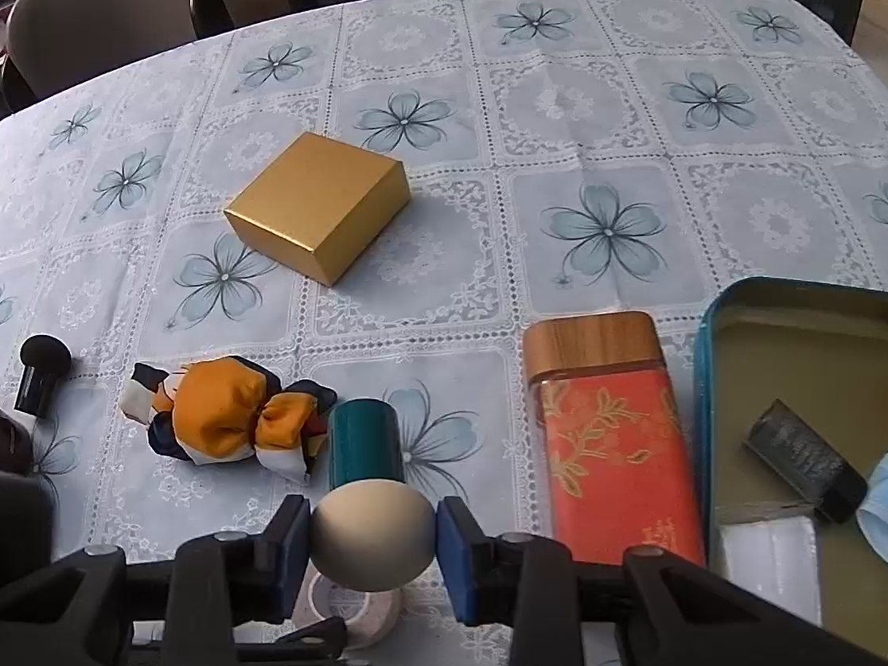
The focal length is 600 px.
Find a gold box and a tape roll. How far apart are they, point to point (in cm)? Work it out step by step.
Gold box: at (313, 211), depth ≈ 35.9 cm
Tape roll: at (370, 624), depth ≈ 25.0 cm
Difference across the image ≈ 21.5 cm
Depth difference = 35.9 - 25.0 = 10.9 cm
Total distance = sqrt(difference across the image^2 + depth difference^2) = sqrt(21.5^2 + 10.9^2) = 24.1 cm
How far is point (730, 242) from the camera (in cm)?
32.4
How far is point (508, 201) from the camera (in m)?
0.376
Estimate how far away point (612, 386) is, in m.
0.233
